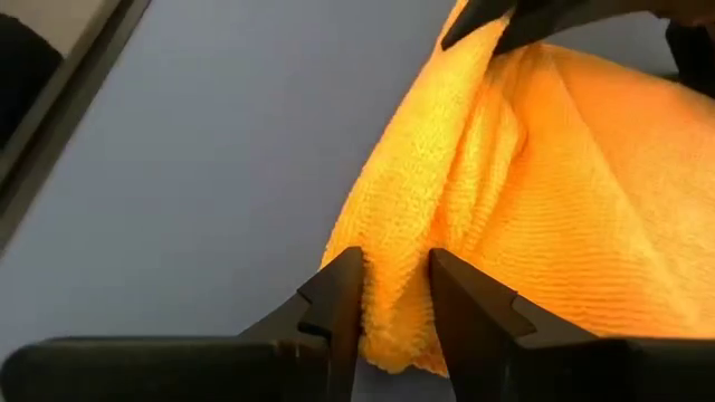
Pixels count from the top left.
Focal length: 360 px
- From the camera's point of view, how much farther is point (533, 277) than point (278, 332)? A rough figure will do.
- Depth difference is 6 centimetres.
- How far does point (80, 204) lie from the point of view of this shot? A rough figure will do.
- 13 centimetres or so.
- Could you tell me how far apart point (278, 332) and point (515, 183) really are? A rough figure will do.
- About 11 centimetres.
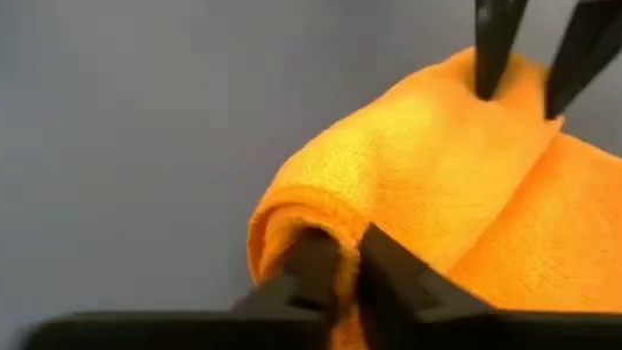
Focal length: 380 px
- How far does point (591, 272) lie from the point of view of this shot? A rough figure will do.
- 15 centimetres or so.
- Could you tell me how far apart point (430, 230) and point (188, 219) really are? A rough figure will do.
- About 11 centimetres.
